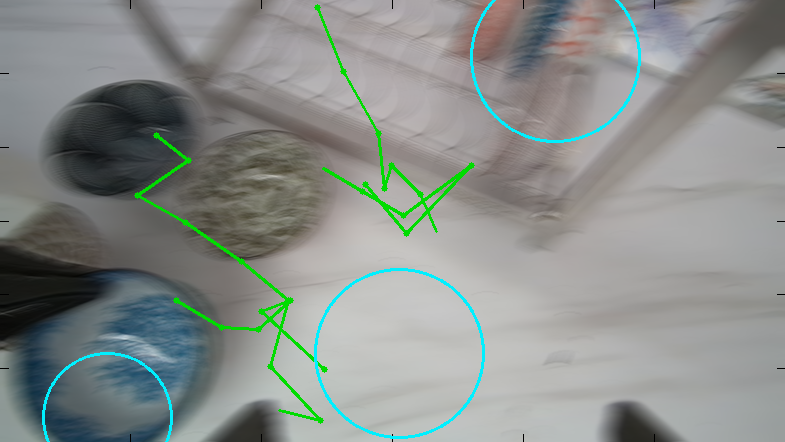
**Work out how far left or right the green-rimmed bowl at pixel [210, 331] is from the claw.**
left by 17.4 cm

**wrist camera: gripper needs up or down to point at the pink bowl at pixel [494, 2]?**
up

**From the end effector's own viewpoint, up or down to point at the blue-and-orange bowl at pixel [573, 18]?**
up

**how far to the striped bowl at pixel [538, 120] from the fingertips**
about 22.9 cm

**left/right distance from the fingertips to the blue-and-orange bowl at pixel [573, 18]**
right by 12.6 cm

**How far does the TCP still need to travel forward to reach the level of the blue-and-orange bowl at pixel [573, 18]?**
about 29.5 cm

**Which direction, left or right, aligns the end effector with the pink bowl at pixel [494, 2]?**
right

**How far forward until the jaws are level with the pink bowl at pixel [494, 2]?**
about 31.7 cm

